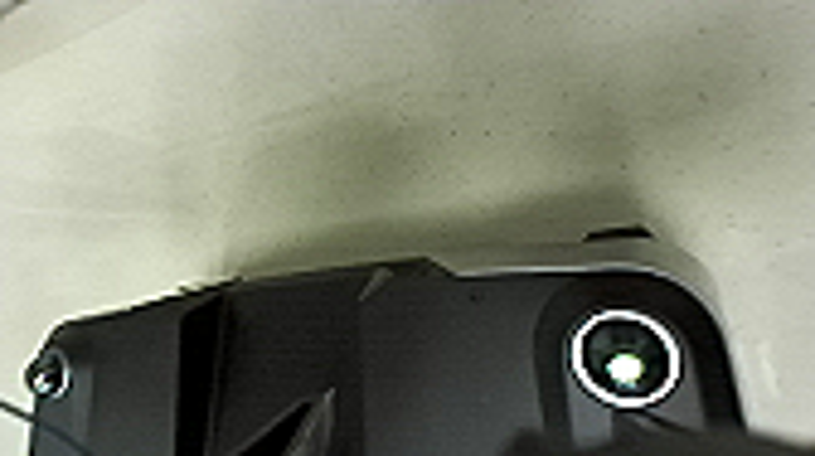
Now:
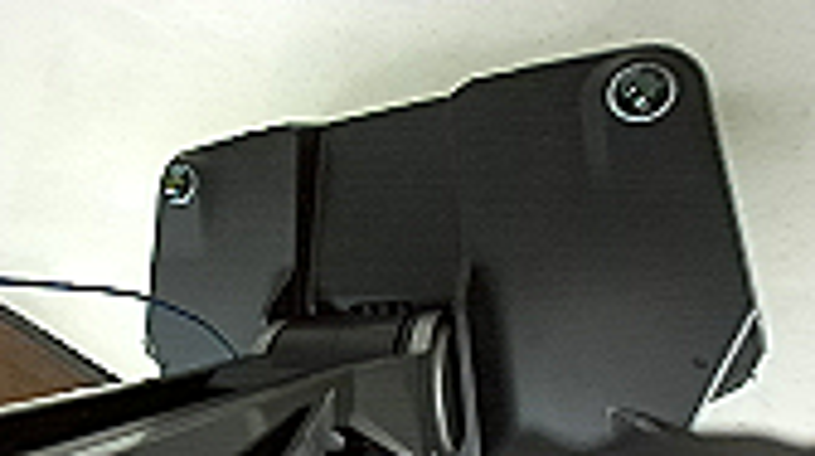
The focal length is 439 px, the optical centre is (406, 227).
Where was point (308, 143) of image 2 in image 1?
[196, 324]
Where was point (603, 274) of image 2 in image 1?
out of view
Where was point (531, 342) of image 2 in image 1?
out of view
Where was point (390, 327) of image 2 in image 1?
out of view
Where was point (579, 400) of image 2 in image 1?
out of view
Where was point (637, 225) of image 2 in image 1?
out of view
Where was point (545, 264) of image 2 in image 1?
out of view
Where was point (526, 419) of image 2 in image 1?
out of view
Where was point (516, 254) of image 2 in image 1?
out of view
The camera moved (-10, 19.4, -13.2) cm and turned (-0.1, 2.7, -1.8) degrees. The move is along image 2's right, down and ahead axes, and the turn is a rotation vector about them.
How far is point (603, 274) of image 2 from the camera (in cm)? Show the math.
In image 1: out of view, so can't triangulate
Depth by eye ≈ 37.6 cm
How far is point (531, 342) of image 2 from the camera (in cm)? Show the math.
In image 1: out of view, so can't triangulate
Depth by eye ≈ 38.0 cm
